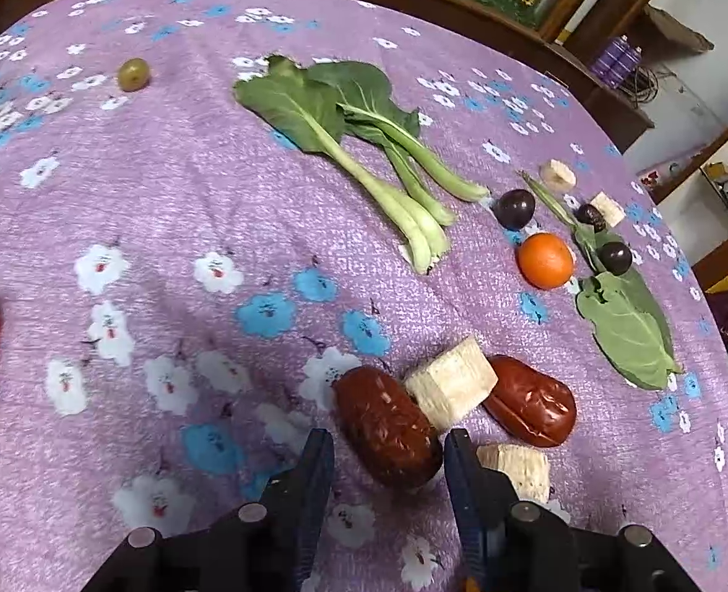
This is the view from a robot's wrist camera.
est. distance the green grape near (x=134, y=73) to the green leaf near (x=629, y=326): 0.38 metres.
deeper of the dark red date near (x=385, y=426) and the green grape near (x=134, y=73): The green grape.
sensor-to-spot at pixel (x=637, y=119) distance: 1.14 metres.
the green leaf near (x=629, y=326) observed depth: 0.21 metres.
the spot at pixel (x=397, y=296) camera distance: 0.17 metres.
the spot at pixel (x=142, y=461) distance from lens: 0.10 metres.
